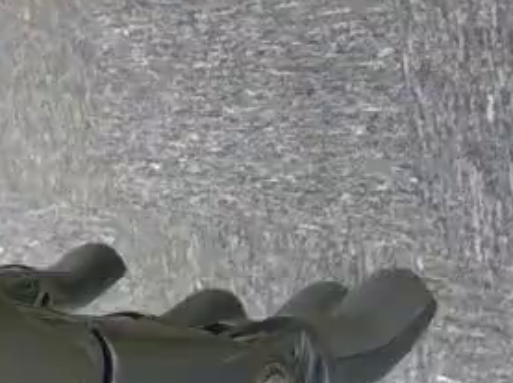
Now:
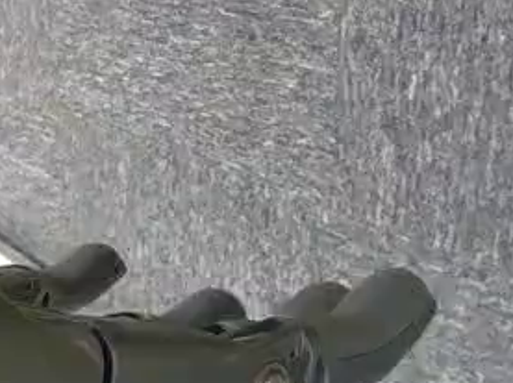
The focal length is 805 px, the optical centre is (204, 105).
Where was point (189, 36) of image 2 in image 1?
[244, 103]
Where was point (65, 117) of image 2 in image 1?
[124, 212]
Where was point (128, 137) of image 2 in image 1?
[193, 220]
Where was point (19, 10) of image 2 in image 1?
[62, 113]
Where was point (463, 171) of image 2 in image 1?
out of view
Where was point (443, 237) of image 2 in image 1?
out of view
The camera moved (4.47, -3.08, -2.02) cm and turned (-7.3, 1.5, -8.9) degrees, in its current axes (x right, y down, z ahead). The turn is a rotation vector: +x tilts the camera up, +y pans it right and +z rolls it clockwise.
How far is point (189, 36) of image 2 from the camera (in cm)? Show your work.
Same point in image 1: (244, 103)
Lens distortion: small
With the camera's turn undone = (244, 103) rotated by (7.3, -1.5, 8.9) degrees = (231, 5)
Disparity in x = 231 - 189 = 42 px
Pixels from centre = 231 - 204 = 27 px
Depth = (focal length * move right - pixels from centre * move ahead) / disparity = (805 * 4.47 - 27 * (-2.02)) / 42 = (3598.35 - (-54.54)) / 42 = 3652.89 / 42 = 87.0 cm
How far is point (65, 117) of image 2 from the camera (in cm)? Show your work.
Same point in image 1: (124, 212)
Lens distortion: small
With the camera's turn undone = (124, 212) rotated by (7.3, -1.5, 8.9) degrees = (96, 94)
Disparity in x = 96 - 65 = 31 px
Pixels from centre = 96 - 204 = -108 px
Depth = (focal length * move right - pixels from centre * move ahead) / disparity = (805 * 4.47 - (-108) * (-2.02)) / 31 = (3598.35 - 218.16) / 31 = 3380.19 / 31 = 109.0 cm
